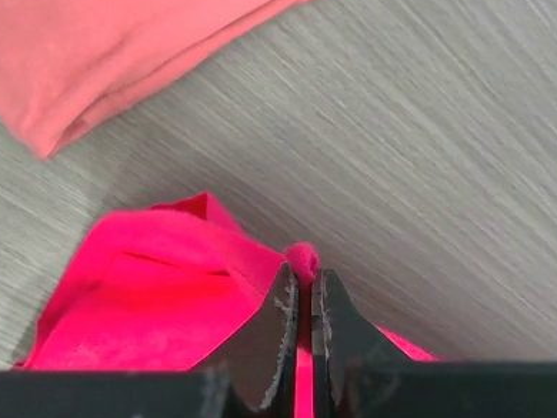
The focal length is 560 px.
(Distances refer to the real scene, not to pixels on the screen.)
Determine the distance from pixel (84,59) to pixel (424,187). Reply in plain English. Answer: approx 215mm
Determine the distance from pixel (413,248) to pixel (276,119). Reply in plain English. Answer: approx 126mm
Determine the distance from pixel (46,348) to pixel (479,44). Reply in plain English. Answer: approx 308mm
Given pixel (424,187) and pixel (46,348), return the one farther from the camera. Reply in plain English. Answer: That would be pixel (424,187).
